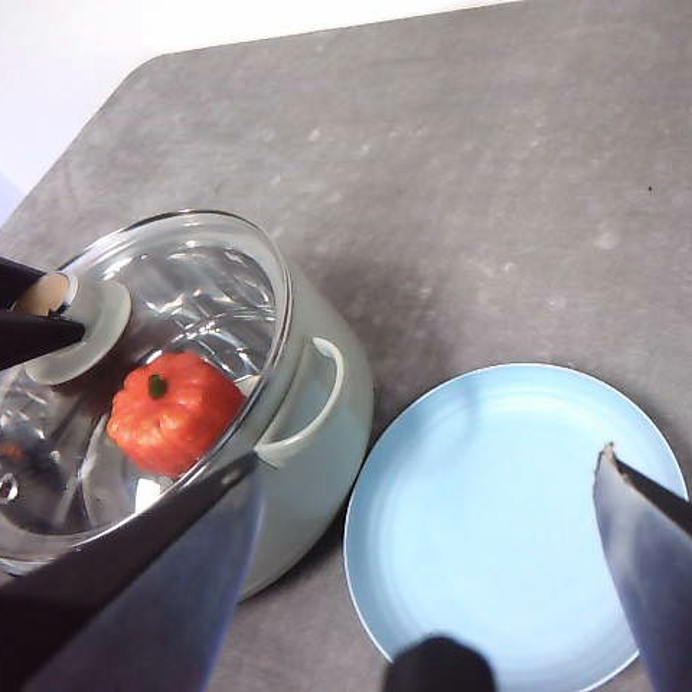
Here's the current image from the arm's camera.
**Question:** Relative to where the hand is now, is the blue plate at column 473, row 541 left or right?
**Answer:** Right.

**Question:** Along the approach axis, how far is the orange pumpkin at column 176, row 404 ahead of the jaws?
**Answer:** Approx. 24.2 cm.

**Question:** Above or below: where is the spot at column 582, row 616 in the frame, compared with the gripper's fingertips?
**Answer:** Below.

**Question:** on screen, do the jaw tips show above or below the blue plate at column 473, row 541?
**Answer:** Above.

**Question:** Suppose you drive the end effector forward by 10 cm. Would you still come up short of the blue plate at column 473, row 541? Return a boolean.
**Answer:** True

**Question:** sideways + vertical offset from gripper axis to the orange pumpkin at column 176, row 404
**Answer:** 15.3 cm to the left, then 10.6 cm down.

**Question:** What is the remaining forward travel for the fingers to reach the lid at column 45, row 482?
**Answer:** Approx. 23.7 cm.

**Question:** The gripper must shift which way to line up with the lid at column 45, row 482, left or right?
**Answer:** Left.

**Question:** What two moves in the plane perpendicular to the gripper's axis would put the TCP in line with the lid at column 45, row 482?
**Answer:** 24.1 cm to the left, then 15.8 cm down.

